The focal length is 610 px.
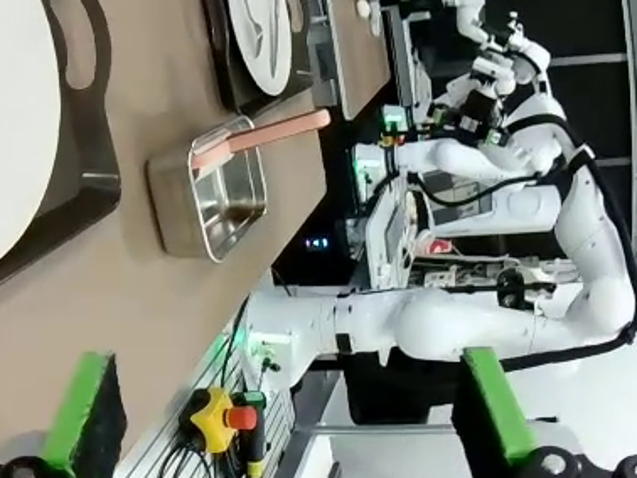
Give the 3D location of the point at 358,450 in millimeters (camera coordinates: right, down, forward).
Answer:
(218, 1124, 3128)

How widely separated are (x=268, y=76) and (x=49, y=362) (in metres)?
0.608

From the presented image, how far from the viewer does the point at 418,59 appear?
445.3 cm

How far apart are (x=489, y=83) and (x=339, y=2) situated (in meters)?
1.091

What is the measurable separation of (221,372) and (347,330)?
238 mm

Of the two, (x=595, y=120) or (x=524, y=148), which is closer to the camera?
(x=524, y=148)

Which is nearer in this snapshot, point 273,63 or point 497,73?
point 273,63

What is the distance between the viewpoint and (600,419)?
3210 millimetres

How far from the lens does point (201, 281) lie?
68.6 centimetres

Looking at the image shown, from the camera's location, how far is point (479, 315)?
100.8cm

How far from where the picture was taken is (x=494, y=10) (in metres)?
4.316

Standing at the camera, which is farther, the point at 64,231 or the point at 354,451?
the point at 354,451

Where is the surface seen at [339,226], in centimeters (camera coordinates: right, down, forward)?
(8.5, -5.0, 245.6)

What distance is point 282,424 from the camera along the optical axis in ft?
4.331

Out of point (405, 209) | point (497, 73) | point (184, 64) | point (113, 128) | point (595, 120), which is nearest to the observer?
point (113, 128)

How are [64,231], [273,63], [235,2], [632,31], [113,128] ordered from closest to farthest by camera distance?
[64,231] < [113,128] < [235,2] < [273,63] < [632,31]

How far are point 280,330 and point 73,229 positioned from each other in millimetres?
729

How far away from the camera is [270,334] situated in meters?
1.128

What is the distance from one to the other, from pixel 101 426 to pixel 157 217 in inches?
18.85

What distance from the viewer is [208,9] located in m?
0.722

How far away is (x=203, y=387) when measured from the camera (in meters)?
0.986

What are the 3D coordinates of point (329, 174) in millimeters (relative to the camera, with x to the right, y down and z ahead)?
(39, -224, 2111)

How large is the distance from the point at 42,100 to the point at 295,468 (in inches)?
43.47
